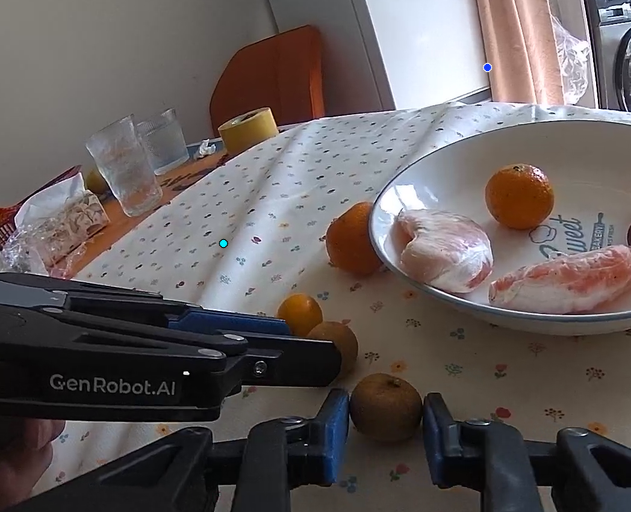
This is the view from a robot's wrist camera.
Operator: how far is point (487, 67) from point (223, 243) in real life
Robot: Estimated: 1.045 meters.
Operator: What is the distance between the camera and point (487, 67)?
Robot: It's about 1.104 meters away.
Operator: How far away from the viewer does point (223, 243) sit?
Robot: Close to 0.373 meters.
